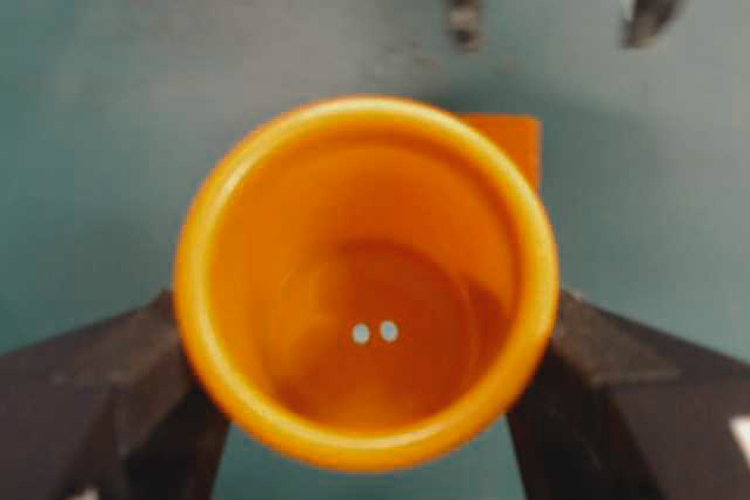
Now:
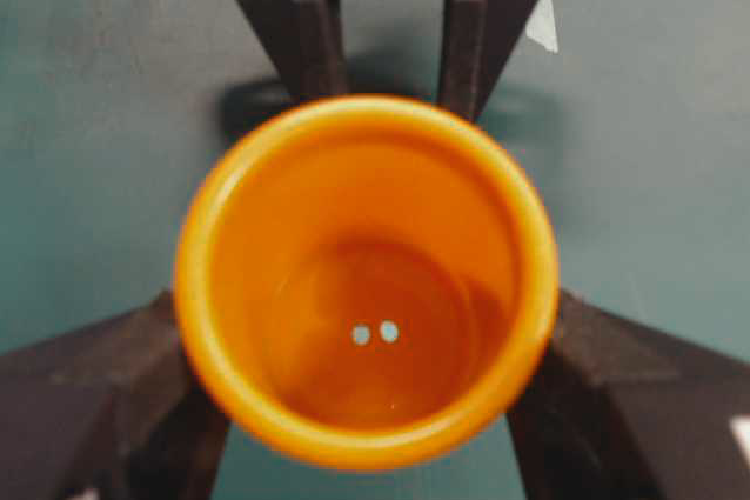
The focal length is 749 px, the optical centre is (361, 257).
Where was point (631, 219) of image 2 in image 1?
[721, 212]
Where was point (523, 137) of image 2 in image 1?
[608, 120]
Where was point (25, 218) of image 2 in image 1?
[84, 181]
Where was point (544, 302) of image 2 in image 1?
moved
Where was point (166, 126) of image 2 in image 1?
[233, 92]
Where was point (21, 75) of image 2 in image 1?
[83, 33]
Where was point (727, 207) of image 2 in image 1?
out of view
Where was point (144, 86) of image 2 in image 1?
[210, 49]
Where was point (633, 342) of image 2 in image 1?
on the gripper
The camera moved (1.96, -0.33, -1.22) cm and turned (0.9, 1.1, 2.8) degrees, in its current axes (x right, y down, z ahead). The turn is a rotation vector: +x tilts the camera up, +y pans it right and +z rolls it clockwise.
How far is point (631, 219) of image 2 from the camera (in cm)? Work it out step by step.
Match in image 1: (721, 212)
Lens distortion: small
Without the rotation = (721, 212) rotated by (-0.9, -1.1, -2.8) degrees = (701, 207)
Disparity in x = 701 - 631 = 70 px
Pixels from centre = 701 - 361 = 340 px
Depth = (focal length * move right - pixels from centre * move ahead) / disparity = (749 * 1.96 - 340 * (-1.22)) / 70 = (1468.04 - (-414.8)) / 70 = 1882.84 / 70 = 26.9 cm
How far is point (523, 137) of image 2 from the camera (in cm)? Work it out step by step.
Match in image 1: (608, 120)
Lens distortion: small
Without the rotation = (608, 120) rotated by (-0.9, -1.1, -2.8) degrees = (585, 121)
Disparity in x = 585 - 523 = 62 px
Pixels from centre = 585 - 361 = 224 px
Depth = (focal length * move right - pixels from centre * move ahead) / disparity = (749 * 1.96 - 224 * (-1.22)) / 62 = (1468.04 - (-273.28)) / 62 = 1741.32 / 62 = 28.1 cm
